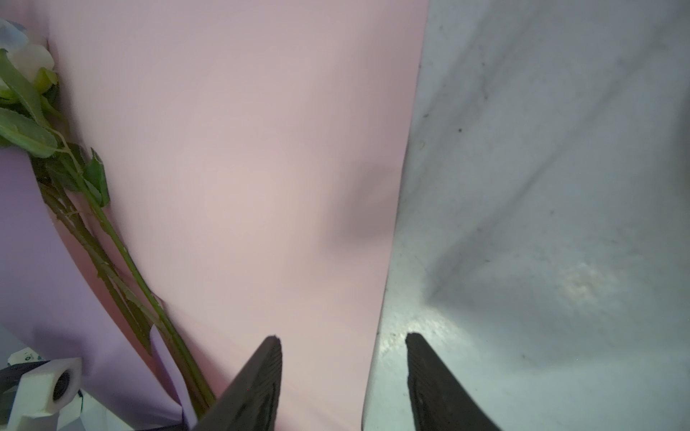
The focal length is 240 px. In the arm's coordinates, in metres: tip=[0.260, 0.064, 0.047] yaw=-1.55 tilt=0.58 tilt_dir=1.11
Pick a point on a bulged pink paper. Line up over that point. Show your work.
Bulged pink paper: pixel (240, 106)
Spot straight below the gripper: (376, 296)
Gap right in the image ≈ -0.086 m
Gap up in the image ≈ 0.095 m
Image right, in the arm's axes = (cos(yaw), sin(yaw)) = (cos(-1.55), sin(-1.55)) = (0.021, -1.000)
Image up, in the arm's axes = (-sin(yaw), cos(yaw)) = (1.000, 0.021)
Move = gap right × image right + gap up × image up = -0.086 × (0.021, -1.000) + 0.095 × (1.000, 0.021) = (0.093, 0.088) m
Target = tip + move = (0.260, 0.064) + (0.093, 0.088) = (0.353, 0.152) m
Length of the move = √(0.093² + 0.088²) = 0.128 m
Lined up before moving (within 0.02 m)? 0.128 ≥ 0.02, so no
